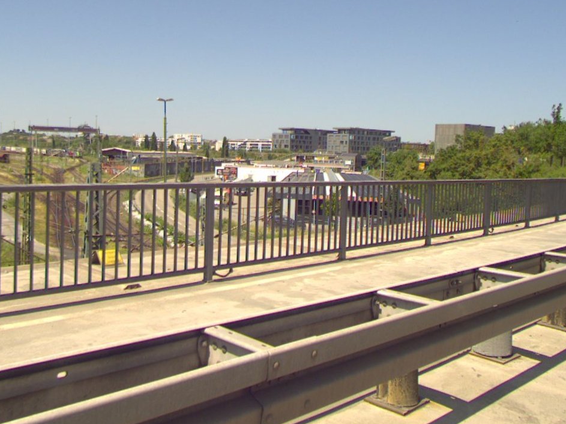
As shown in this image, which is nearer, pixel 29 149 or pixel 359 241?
pixel 359 241

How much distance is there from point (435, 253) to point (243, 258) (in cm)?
290

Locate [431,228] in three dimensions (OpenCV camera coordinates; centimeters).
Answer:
(275, 27, 1181)

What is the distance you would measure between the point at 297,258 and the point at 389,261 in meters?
1.19

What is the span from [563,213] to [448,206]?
24.7ft

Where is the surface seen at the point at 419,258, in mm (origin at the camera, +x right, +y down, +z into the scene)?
(1776, 573, 8306)

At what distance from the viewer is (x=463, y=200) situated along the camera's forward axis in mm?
10574

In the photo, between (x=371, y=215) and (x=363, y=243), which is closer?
(x=371, y=215)

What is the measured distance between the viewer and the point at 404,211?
893cm

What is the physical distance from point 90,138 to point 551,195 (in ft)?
171

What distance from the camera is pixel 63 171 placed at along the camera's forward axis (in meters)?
61.6

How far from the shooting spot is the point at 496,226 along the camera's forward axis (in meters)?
11.9

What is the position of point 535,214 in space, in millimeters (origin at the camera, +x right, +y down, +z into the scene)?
(5318, 15, 13654)

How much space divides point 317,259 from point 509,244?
396 centimetres

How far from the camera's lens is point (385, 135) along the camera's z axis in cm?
3164

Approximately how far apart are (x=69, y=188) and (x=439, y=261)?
520 cm

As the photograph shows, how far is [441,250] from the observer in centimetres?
906

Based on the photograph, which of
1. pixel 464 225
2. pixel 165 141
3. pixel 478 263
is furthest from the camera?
pixel 165 141

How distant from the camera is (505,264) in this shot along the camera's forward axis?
834 centimetres

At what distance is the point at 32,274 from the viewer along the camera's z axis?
130 ft

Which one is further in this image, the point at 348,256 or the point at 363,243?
the point at 363,243

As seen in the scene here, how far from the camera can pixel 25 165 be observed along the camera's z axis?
3901 cm

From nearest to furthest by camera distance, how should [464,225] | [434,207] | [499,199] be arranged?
[434,207] < [499,199] < [464,225]
